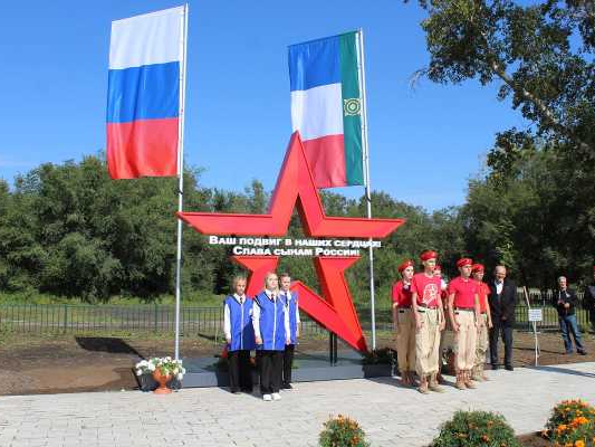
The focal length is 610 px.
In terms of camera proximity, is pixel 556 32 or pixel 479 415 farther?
pixel 556 32

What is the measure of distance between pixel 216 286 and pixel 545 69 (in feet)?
113

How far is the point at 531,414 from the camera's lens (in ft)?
24.1

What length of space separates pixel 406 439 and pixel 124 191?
3142cm

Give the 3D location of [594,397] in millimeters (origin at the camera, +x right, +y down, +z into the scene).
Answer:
(4119, 2408, 8467)

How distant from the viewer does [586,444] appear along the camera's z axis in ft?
15.5

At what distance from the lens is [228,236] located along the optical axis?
986 cm

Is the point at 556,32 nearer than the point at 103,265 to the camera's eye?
Yes

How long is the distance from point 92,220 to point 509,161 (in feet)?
82.0

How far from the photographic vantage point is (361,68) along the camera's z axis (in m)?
11.8

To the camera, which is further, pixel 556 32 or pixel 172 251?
pixel 172 251

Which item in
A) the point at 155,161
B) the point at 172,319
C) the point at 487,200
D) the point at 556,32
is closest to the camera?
the point at 155,161

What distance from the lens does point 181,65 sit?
34.6 feet

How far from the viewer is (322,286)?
10762mm

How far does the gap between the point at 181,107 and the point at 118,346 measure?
22.3 ft

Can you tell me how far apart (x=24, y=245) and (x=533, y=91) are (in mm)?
30109

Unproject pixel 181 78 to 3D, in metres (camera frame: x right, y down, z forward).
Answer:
(-1.99, -2.48, 10.54)

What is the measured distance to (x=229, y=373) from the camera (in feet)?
29.9

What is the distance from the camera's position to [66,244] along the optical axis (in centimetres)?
3350

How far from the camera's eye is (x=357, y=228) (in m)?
10.8

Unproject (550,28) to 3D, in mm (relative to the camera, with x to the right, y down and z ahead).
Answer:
(6171, -4744, 14876)

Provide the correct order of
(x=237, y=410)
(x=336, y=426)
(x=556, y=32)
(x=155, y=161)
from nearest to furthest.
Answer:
(x=336, y=426) → (x=237, y=410) → (x=155, y=161) → (x=556, y=32)

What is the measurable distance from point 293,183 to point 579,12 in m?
9.05
